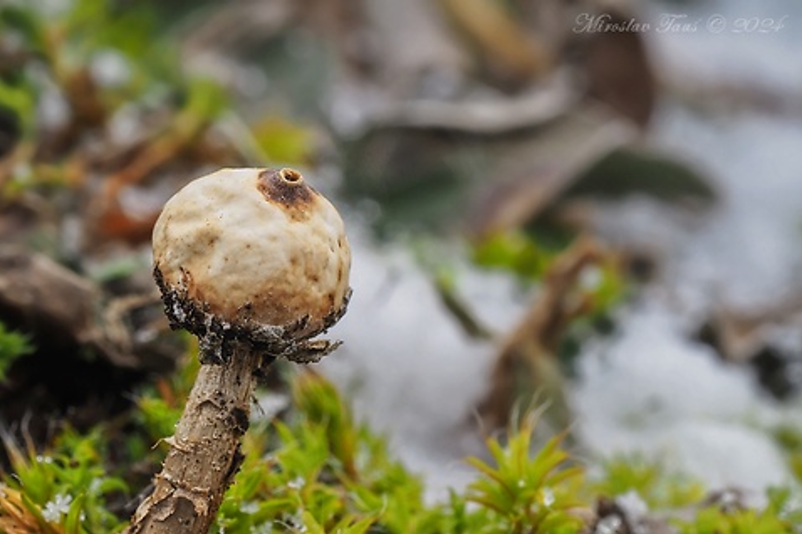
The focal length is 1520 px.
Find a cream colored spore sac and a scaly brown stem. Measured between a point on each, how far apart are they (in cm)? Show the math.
Cream colored spore sac: pixel (252, 256), depth ≈ 8.9 cm
Scaly brown stem: pixel (183, 499), depth ≈ 9.5 cm
Offset across the image ≈ 1.5 cm
Depth offset = 9.5 − 8.9 = 0.6 cm
Straight-line distance = √(offset across the image² + depth offset²) = √(1.5² + 0.6²) = 1.6 cm
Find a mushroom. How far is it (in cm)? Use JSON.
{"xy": [242, 323], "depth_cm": 9.0}
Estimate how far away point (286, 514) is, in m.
0.106
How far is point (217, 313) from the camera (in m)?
0.089
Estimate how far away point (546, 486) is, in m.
0.111
